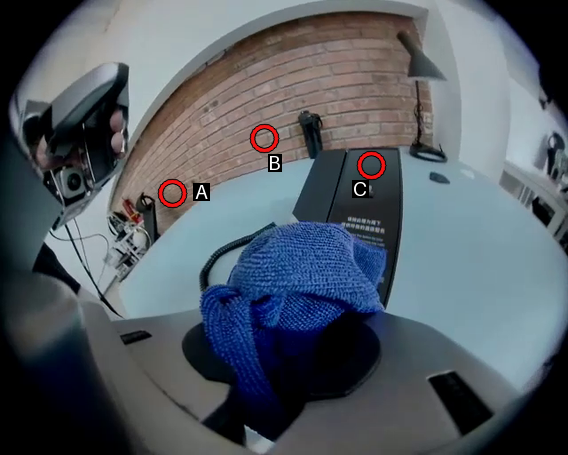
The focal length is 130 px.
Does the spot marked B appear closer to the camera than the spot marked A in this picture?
yes
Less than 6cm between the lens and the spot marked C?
no
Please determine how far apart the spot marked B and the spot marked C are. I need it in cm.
approximately 64.6cm
